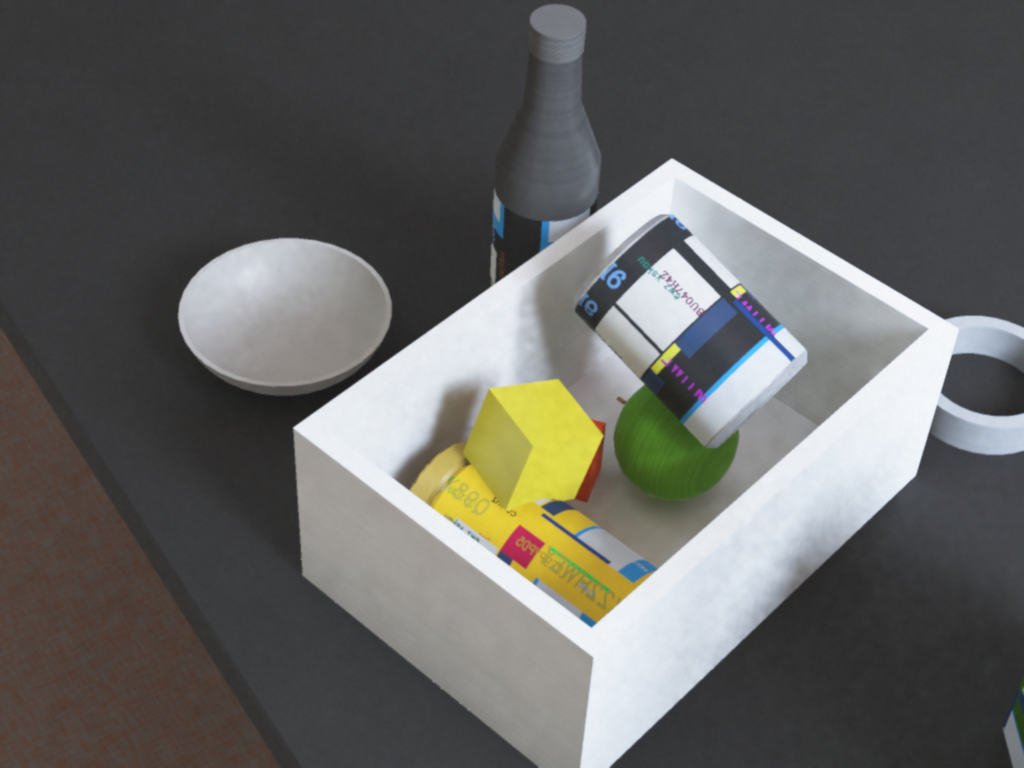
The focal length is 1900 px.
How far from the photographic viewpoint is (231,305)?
1.17 m

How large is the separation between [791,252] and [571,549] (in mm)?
224

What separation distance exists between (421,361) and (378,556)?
4.15 inches

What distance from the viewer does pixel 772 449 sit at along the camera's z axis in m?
1.11

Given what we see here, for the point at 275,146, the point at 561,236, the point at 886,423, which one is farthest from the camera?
the point at 275,146

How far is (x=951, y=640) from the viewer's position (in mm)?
1026

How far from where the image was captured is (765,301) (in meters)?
1.10

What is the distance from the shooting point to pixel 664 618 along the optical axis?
0.91 metres

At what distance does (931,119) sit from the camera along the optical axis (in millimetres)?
1340

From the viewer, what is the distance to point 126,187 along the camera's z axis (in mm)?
1255

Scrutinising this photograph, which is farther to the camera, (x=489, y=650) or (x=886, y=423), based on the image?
(x=886, y=423)

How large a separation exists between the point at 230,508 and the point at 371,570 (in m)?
0.13

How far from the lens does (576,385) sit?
114.2cm

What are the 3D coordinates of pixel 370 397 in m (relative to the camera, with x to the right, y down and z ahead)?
(-0.072, 0.007, 0.970)

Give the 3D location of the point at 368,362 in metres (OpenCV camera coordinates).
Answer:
(-0.087, -0.013, 1.153)

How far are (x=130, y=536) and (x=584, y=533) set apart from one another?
47.97 inches

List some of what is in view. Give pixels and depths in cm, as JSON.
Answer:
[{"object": "bottle", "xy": [545, 147], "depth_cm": 104.7}, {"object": "can", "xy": [688, 329], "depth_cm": 97.6}]

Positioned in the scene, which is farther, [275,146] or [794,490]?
[275,146]
